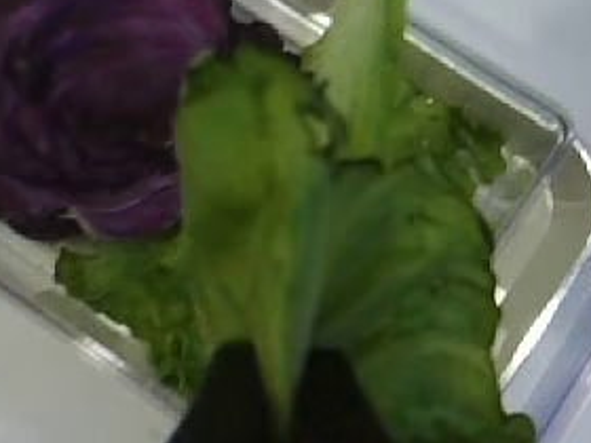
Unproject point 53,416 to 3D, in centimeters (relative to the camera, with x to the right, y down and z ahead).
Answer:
(-7.8, 6.2, 33.7)

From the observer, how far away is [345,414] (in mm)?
100

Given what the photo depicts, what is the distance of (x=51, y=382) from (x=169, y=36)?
0.119 meters

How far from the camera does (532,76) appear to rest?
345 millimetres

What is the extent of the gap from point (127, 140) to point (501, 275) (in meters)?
0.129

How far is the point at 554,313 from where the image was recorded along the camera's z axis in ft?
1.107

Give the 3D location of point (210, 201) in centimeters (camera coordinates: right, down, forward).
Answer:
(-0.9, -0.2, 11.2)

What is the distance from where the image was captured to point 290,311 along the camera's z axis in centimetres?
10.7

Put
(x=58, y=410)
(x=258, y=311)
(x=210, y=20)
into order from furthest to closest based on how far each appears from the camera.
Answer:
(x=58, y=410)
(x=210, y=20)
(x=258, y=311)

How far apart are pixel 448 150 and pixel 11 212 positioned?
0.452 feet

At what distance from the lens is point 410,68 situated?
330 mm

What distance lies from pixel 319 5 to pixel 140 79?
2.60 inches

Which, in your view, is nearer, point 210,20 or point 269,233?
point 269,233

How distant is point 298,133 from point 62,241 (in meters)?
0.231

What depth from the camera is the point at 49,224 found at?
1.032ft

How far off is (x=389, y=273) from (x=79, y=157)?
0.202 metres

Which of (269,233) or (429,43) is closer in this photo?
(269,233)

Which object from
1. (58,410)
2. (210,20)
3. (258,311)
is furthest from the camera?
(58,410)

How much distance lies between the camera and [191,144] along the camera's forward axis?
0.372ft

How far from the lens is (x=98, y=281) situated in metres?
0.314

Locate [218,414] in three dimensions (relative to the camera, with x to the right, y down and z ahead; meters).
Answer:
(-0.007, 0.018, 0.100)

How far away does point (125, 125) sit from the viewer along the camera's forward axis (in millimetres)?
303
